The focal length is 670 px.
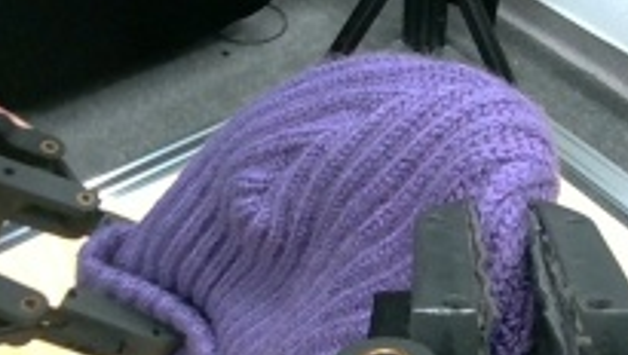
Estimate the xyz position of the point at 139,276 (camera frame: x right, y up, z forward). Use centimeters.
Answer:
(-5.3, -3.2, 22.1)

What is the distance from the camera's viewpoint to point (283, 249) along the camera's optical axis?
0.543 ft

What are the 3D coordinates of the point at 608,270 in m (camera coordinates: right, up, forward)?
(0.037, -0.012, 0.080)

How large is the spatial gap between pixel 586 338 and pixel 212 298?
13.8 cm

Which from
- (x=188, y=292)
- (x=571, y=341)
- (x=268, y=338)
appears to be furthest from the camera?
(x=188, y=292)

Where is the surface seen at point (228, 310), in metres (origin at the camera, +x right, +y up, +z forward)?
(-0.023, -0.037, 0.189)

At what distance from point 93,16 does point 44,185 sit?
1.349 m

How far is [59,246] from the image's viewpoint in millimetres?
523

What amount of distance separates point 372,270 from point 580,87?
5.052 feet

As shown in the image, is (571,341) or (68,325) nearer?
(571,341)

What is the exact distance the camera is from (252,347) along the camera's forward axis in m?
0.173

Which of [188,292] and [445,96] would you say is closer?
[445,96]

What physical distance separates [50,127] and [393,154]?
1572 mm

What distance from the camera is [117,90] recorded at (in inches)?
65.99

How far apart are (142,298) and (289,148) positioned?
0.080m

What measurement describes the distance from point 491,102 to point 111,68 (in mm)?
1563

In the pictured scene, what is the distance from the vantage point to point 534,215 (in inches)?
4.11

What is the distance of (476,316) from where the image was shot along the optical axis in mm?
74

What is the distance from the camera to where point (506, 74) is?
56.42 inches

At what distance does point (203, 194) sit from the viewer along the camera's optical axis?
7.61 inches

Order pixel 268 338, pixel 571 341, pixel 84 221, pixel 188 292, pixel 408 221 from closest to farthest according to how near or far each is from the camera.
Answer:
pixel 571 341 < pixel 408 221 < pixel 268 338 < pixel 188 292 < pixel 84 221

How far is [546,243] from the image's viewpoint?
91 millimetres
